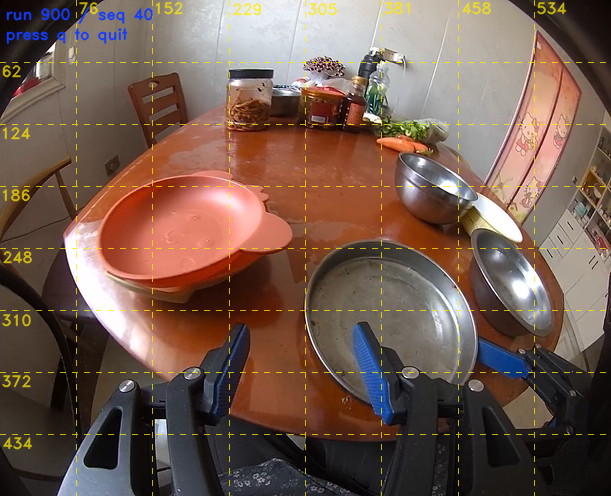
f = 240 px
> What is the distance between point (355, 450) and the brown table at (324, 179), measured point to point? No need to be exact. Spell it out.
four hundred fourteen millimetres
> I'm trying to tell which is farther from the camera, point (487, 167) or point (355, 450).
point (487, 167)
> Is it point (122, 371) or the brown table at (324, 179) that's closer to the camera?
the brown table at (324, 179)
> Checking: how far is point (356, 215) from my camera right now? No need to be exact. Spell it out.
two hundred fifty-seven millimetres
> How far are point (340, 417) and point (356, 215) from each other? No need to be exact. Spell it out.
two hundred six millimetres
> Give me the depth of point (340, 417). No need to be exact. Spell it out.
one hundred eighteen millimetres
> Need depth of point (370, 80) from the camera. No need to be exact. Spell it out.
five hundred sixty-four millimetres
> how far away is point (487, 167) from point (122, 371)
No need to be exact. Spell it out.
two thousand five hundred twenty-three millimetres
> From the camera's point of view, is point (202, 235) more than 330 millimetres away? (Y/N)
N
